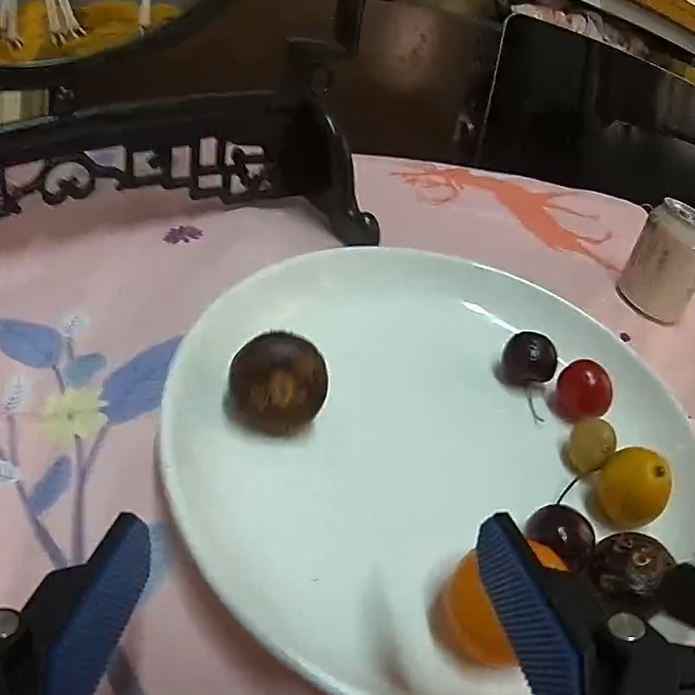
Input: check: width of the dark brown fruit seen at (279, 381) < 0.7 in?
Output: No.
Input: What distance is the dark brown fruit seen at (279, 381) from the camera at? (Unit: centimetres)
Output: About 20.8 cm from the camera.
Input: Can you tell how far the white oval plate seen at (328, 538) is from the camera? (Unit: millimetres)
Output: The depth is 192 mm.
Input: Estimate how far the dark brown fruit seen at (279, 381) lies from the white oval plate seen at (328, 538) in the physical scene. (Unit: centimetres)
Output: My estimate is 6.3 cm.
